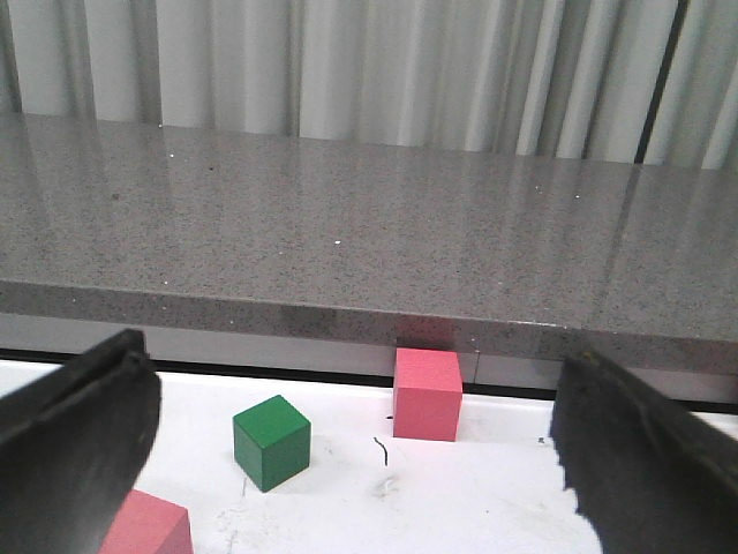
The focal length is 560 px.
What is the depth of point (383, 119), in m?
1.13
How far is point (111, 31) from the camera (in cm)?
106.9
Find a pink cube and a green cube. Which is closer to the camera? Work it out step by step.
Pink cube: at (427, 374), depth ~ 52.7 cm
Green cube: at (270, 432), depth ~ 46.3 cm
Depths: 46.3 < 52.7
Closer: green cube
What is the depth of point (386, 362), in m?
0.59
